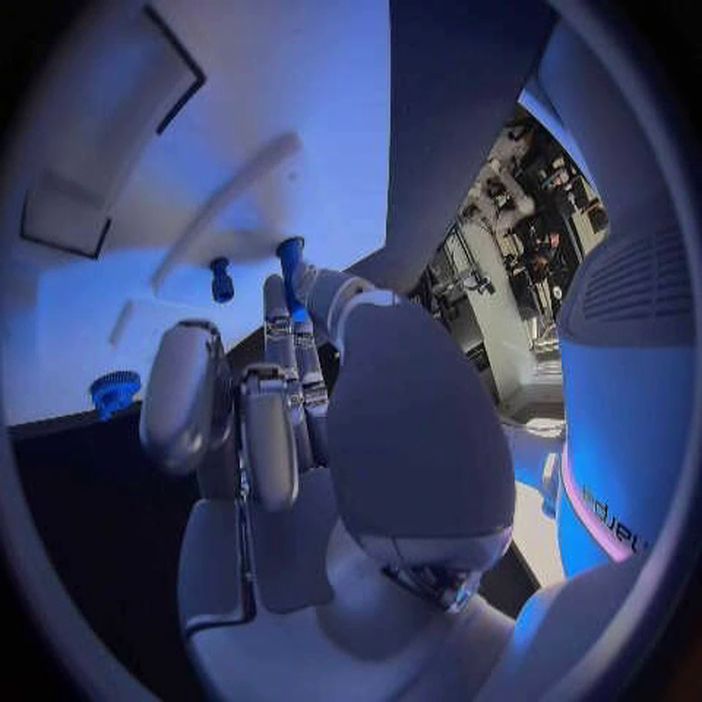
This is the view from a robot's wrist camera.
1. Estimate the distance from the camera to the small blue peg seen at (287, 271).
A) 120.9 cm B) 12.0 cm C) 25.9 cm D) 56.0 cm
B)
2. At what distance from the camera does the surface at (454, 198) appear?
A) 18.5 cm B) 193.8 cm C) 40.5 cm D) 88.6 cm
A)
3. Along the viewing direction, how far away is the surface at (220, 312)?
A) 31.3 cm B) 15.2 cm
B)
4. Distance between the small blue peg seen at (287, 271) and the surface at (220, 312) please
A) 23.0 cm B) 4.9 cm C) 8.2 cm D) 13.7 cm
C)
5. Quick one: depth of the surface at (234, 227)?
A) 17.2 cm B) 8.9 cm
B)
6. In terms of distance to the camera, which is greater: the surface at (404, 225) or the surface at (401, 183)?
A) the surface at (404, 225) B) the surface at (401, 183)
A)
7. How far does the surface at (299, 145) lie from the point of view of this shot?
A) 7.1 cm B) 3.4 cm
A)
